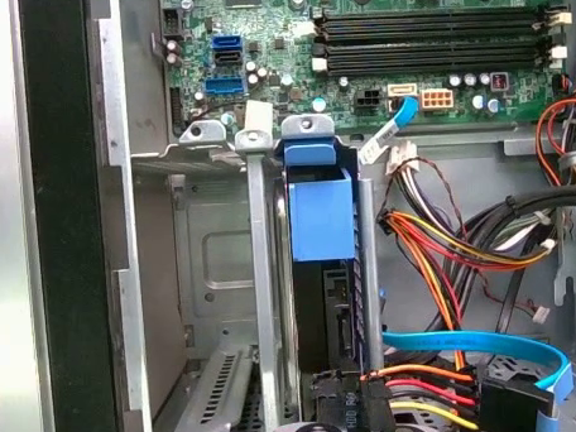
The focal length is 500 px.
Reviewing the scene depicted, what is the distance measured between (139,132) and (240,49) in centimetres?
8.6

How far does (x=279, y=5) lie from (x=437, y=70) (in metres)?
0.104

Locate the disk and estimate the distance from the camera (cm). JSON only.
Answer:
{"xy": [326, 310], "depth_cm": 17.3}

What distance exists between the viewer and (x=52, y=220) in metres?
0.151

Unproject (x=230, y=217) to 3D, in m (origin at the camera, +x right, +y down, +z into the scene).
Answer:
(-0.036, 0.001, 0.324)

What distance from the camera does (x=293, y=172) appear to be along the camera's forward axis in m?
0.170

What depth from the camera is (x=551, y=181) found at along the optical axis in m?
0.293

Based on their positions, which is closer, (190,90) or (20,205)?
(190,90)

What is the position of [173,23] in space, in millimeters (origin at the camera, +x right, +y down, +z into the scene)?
(-67, -114, 297)

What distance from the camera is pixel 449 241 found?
0.821ft

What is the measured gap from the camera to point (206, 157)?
0.661ft

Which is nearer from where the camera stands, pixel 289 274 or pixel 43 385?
pixel 289 274

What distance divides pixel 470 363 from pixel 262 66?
22.5 centimetres

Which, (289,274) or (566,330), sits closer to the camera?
(289,274)

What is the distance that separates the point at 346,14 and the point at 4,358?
308 mm

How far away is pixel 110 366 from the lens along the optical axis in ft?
0.503

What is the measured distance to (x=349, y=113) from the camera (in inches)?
12.00

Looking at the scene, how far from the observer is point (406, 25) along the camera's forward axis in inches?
11.69
